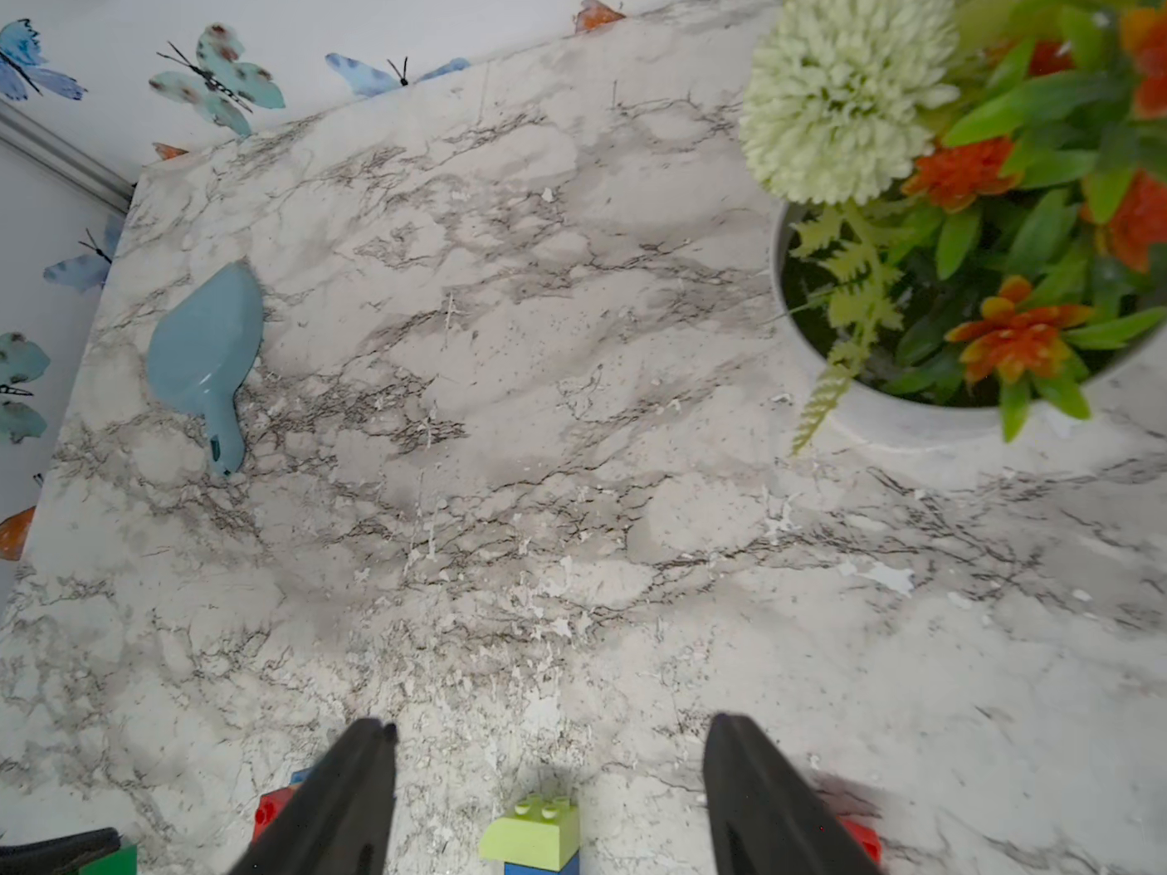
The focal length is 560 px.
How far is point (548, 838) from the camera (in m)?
0.287
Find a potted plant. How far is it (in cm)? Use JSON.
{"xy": [998, 271], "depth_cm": 18.4}
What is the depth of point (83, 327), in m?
0.719
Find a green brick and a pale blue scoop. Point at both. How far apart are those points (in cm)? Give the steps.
Green brick: pixel (533, 839), depth ≈ 28.9 cm
Pale blue scoop: pixel (207, 334), depth ≈ 53.4 cm
Difference in the image plane ≈ 42.4 cm
Depth difference = 53.4 − 28.9 = 24.5 cm
Straight-line distance = √(difference in the image plane² + depth difference²) = √(42.4² + 24.5²) = 49.0 cm
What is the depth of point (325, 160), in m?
0.562
